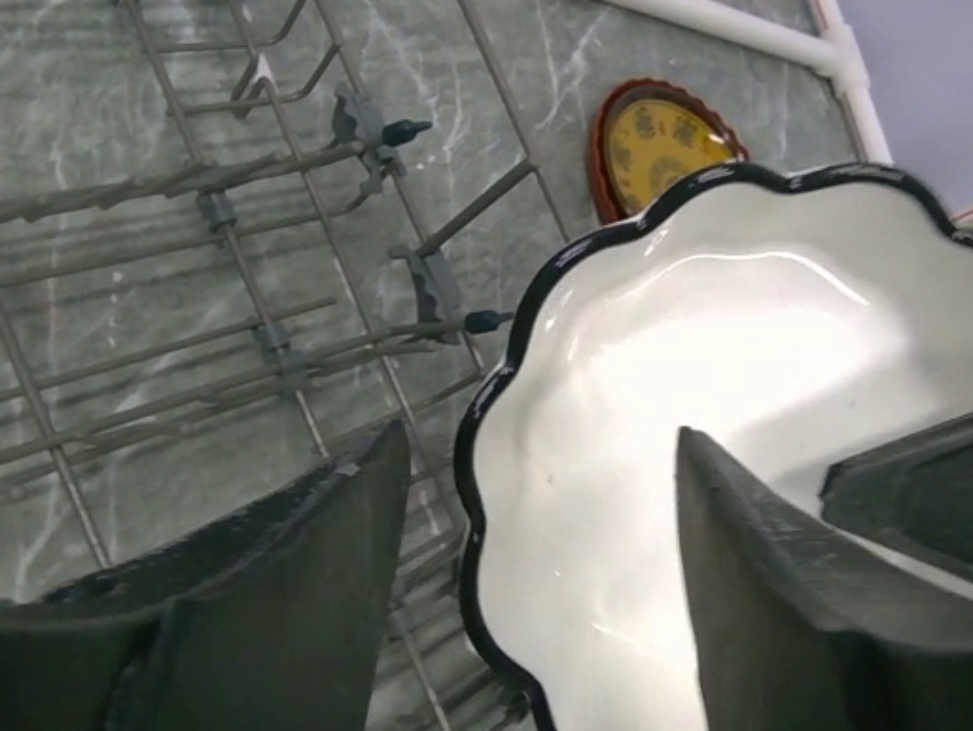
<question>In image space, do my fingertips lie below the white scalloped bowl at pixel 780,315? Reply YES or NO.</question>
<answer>YES.</answer>
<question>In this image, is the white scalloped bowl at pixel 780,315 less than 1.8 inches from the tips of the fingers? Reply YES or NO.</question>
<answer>NO</answer>
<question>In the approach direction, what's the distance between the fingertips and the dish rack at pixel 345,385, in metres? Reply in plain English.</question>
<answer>Projected onto the approach axis, the distance from the fingertips to the dish rack at pixel 345,385 comes to 0.153 metres.</answer>
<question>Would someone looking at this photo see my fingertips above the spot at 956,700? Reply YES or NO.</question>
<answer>YES.</answer>
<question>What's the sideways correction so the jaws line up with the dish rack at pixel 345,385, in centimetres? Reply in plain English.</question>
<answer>The TCP must translate sideways to align with the dish rack at pixel 345,385, by 10.6 centimetres left.</answer>
